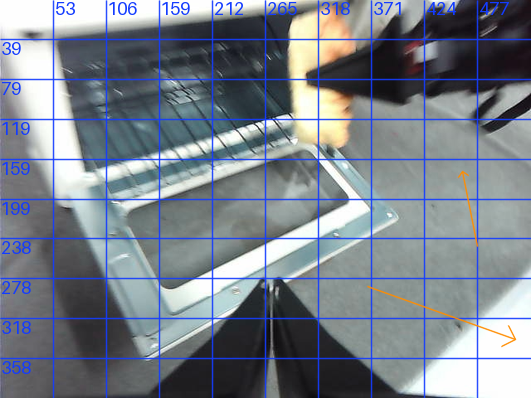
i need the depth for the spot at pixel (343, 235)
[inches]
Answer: ~15.2 in
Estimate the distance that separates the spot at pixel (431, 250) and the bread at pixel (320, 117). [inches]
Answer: ~9.5 in
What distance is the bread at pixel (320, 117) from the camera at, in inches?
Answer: ~12.7 in
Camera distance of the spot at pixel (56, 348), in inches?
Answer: ~11.7 in
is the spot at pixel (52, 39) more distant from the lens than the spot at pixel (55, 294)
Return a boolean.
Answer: false
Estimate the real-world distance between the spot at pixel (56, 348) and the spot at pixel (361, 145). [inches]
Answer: ~16.8 in
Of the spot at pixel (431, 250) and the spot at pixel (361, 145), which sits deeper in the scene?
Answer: the spot at pixel (361, 145)
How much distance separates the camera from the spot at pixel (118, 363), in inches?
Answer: ~11.8 in
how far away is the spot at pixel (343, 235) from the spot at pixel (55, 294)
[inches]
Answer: ~10.5 in
